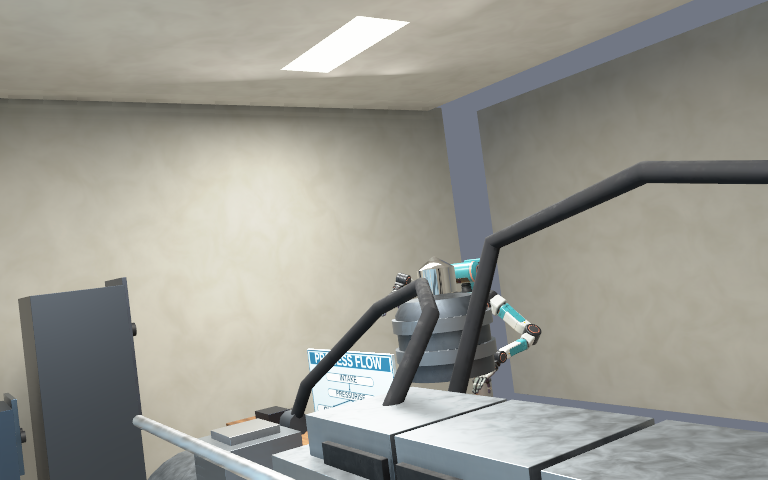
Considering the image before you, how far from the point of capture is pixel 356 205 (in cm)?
719.8

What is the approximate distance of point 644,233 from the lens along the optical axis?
666.9cm

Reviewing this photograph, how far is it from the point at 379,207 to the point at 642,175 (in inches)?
211.74

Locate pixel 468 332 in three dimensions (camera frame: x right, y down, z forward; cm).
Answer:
(32.1, 35.1, 258.8)

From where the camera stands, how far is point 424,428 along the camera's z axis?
65.87 inches

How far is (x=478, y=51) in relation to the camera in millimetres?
5801

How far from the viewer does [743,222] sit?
5.869 meters

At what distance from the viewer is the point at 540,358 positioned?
793.2 cm

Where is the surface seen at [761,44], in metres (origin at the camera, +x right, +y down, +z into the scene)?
(3.115, -1.613, 5.622)

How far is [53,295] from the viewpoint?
416.8cm

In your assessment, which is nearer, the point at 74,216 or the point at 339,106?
the point at 74,216

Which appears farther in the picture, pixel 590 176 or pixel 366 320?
pixel 590 176

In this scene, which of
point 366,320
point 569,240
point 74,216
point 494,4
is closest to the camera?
point 366,320

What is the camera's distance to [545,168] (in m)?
7.626

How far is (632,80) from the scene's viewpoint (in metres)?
6.633

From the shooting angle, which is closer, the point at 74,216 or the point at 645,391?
the point at 74,216

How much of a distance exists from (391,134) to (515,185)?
1627 mm

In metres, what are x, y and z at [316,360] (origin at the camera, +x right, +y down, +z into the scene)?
(-0.378, 0.675, 3.818)

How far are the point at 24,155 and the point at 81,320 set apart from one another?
1.973 metres

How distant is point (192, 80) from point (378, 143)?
240.2cm

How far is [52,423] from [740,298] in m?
5.461

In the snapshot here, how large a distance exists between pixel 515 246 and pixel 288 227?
2.870 metres

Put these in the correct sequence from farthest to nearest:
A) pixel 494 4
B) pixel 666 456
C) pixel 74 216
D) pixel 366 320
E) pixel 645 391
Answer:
pixel 645 391
pixel 74 216
pixel 494 4
pixel 366 320
pixel 666 456
